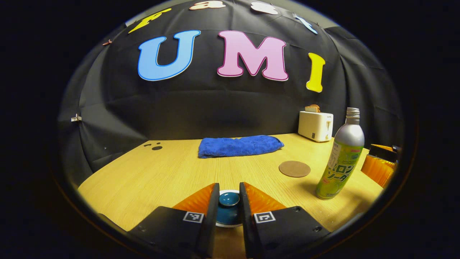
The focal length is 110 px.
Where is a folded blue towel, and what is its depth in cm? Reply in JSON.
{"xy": [240, 145], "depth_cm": 45.2}
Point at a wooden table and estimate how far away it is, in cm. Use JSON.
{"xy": [161, 172], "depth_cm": 27.4}
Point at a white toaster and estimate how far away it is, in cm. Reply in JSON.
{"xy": [315, 126], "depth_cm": 45.6}
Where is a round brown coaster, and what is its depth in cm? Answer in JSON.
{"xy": [294, 168], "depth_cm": 26.7}
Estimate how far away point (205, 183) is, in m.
0.24
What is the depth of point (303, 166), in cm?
26.9
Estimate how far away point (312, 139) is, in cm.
51.5
